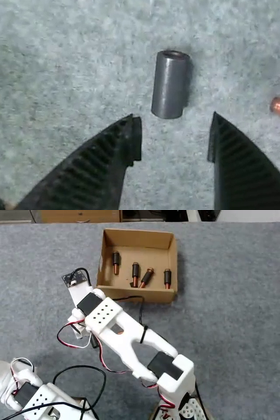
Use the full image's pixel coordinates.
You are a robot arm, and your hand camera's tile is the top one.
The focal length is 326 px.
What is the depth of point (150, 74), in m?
0.181
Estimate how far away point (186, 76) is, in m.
0.176
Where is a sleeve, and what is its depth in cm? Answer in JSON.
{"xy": [172, 84], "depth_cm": 17.3}
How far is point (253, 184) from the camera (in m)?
0.095
